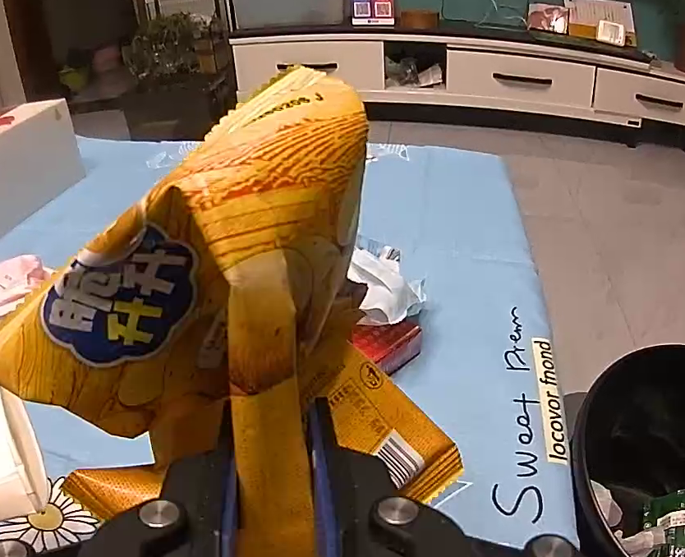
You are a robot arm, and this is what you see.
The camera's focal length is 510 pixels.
<question>I need to know if point (209, 455) is closer than 0.2 feet to the camera. (yes/no)</question>
<answer>no</answer>
<question>What's the depth of point (609, 9) in this frame in feet? Digits only.</question>
<answer>5.6</answer>
<question>Quick one: depth of point (561, 201) in feet? Digits only.</question>
<answer>4.6</answer>
<question>Tell me: point (628, 192) or point (672, 39), which is nearer the camera?</question>
<answer>point (628, 192)</answer>
<question>How far does the camera sit from point (386, 163) in feet? Digits only.</question>
<answer>1.9</answer>
<question>How far is point (149, 302) to point (628, 192) in feet? Digits only.</question>
<answer>5.6</answer>
<question>Where along the depth axis is point (149, 302), counting from the camera in feet? Digits only.</question>
<answer>0.3</answer>
